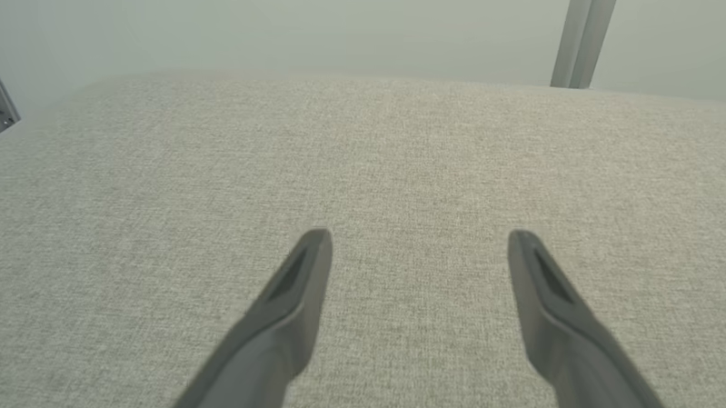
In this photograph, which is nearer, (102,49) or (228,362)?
(228,362)

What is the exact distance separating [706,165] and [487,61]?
46.0 cm

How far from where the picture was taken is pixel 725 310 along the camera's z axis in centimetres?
18.1

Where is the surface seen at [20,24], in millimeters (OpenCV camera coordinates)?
(-553, -292, 758)

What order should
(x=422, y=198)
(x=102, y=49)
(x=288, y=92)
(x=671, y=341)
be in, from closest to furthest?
(x=671, y=341)
(x=422, y=198)
(x=288, y=92)
(x=102, y=49)

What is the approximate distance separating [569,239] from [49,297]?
0.818 ft

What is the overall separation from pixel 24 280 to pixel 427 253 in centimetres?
19.1

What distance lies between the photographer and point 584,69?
67.8 cm

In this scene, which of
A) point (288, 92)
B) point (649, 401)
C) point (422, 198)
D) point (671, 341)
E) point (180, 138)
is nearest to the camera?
point (649, 401)

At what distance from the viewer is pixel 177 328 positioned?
0.626 feet

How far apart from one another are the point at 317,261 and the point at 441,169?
192 mm

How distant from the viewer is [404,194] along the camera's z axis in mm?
253

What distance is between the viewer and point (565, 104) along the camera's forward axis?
1.181ft

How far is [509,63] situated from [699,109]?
35.7 cm

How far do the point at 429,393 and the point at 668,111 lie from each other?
0.336 metres

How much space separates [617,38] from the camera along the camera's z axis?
0.646 meters

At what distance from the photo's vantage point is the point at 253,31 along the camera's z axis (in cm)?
71.1

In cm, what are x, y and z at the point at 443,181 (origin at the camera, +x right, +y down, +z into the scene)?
(4.9, -1.4, 26.3)

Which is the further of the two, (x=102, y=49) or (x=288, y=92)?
(x=102, y=49)

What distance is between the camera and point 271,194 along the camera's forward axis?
25.7cm

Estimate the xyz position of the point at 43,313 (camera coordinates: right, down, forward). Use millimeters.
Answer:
(-139, 48, 201)

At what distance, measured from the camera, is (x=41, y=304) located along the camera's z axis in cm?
20.5

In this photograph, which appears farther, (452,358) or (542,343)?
(452,358)
